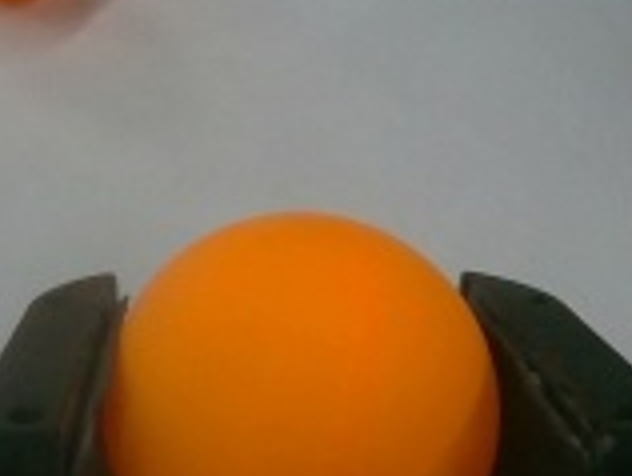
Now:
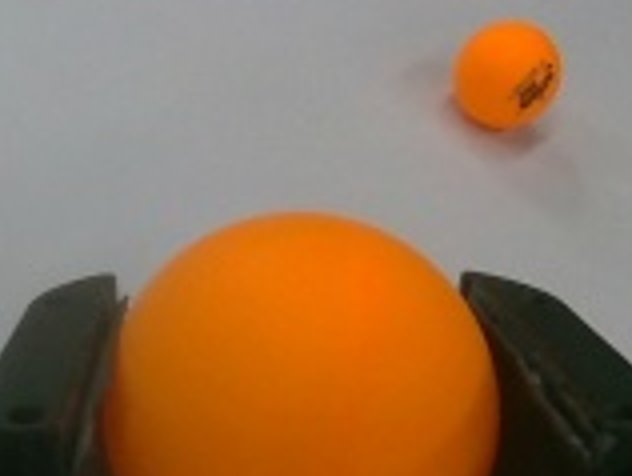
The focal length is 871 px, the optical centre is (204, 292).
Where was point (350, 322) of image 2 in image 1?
moved
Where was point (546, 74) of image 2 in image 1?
out of view
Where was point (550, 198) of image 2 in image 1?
[122, 97]
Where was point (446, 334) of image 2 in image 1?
on the gripper
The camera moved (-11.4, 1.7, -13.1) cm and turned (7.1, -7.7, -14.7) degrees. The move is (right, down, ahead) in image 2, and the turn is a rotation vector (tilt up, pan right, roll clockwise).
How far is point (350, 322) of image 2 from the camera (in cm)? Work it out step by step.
Match in image 1: it moved, so can't triangulate
Depth by eye ≈ 6.7 cm
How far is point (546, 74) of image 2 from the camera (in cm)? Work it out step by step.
Match in image 1: out of view, so can't triangulate
Depth by eye ≈ 31.9 cm
